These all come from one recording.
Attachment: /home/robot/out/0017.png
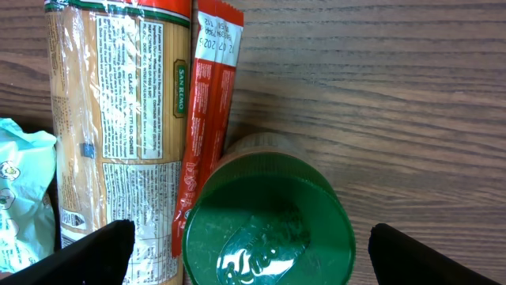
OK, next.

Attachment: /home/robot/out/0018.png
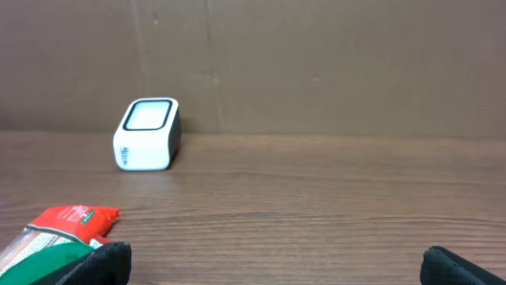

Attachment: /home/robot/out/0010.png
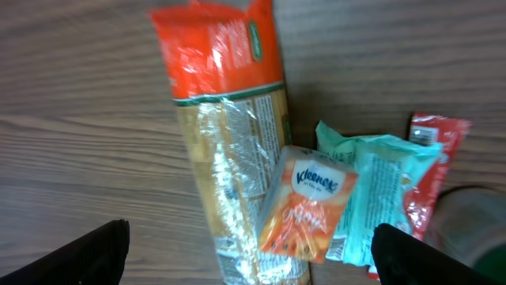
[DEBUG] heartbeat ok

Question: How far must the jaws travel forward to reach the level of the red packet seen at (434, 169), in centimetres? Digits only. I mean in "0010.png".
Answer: 8.6

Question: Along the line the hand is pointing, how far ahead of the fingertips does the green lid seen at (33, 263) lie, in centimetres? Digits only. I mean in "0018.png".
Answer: 9.8

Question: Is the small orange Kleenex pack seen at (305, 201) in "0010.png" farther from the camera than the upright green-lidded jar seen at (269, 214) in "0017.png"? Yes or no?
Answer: Yes

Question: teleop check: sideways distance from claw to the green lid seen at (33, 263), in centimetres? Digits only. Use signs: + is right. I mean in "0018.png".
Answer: -18.0

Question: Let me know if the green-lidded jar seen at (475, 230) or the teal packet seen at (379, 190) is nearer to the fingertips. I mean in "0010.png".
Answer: teal packet

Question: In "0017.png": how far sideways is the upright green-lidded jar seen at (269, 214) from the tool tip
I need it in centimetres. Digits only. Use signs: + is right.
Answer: 0.7

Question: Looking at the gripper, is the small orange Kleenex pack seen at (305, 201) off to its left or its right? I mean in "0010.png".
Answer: right

